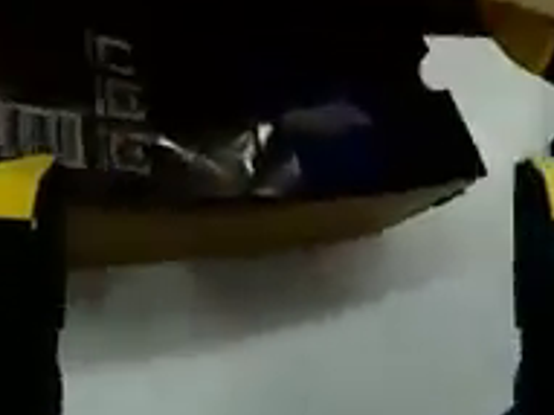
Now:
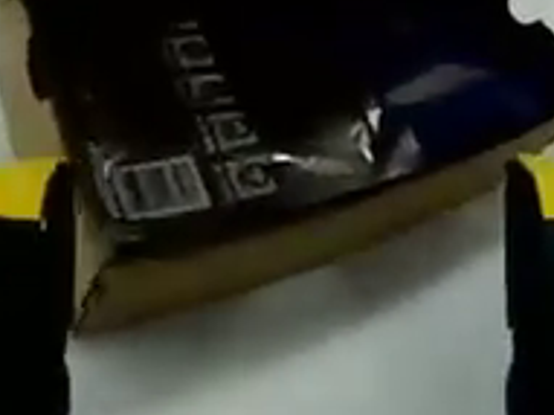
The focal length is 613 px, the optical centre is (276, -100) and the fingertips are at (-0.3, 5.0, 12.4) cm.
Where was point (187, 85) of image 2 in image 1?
[94, 43]
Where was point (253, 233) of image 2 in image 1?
[119, 209]
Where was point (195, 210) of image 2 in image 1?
[68, 167]
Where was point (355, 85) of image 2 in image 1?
[257, 99]
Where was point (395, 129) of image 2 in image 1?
[281, 150]
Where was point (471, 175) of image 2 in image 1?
[342, 216]
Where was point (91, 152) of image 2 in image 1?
out of view
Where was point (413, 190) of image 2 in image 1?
[283, 214]
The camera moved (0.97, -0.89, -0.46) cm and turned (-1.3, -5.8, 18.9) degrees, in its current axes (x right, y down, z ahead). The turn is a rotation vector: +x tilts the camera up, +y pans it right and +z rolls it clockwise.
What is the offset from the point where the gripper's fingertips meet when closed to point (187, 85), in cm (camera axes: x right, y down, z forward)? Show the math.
In image 1: (94, 43)
Lens distortion: large, but it has little effect on this depth
Corrected for the turn = (94, 43) rotated by (1.3, 5.8, -18.9) degrees = (211, 66)
Shift in x = 211 - 187 = 24 px
Pixels from centre = 211 - 276 = -65 px
Depth = (focal length · move right - pixels from centre · move ahead) / shift = (613 · 0.97 - (-65) · (-0.46)) / 24 = (594.61 - 29.9) / 24 = 564.71 / 24 = 23.5 cm
Right of the camera ≈ -3.6 cm
Down from the camera ≈ 7.4 cm
From the fingertips = (right, down, depth) - fingertips = (-3.6, 7.4, 23.5) - (-0.3, 5.0, 12.4) = (-3.3, 2.4, 11.1) cm
If I closed now, would that point be between the fingertips? no
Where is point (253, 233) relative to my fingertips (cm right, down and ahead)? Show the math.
In image 1: (119, 209)
Lens distortion: large, but it has little effect on this depth
Corrected for the turn = (119, 209) rotated by (1.3, 5.8, -18.9) degrees = (287, 212)
Shift in x = 287 - 253 = 34 px
Pixels from centre = 287 - 276 = 11 px
Depth = (focal length · move right - pixels from centre · move ahead) / shift = (613 · 0.97 - 11 · (-0.46)) / 34 = (594.61 - (-5.06)) / 34 = 599.67 / 34 = 17.6 cm
Right of the camera ≈ -0.7 cm
Down from the camera ≈ 10.7 cm
From the fingertips = (right, down, depth) - fingertips = (-0.7, 10.7, 17.6) - (-0.3, 5.0, 12.4) = (-0.4, 5.7, 5.2) cm
If I closed now, would that point be between the fingertips? no
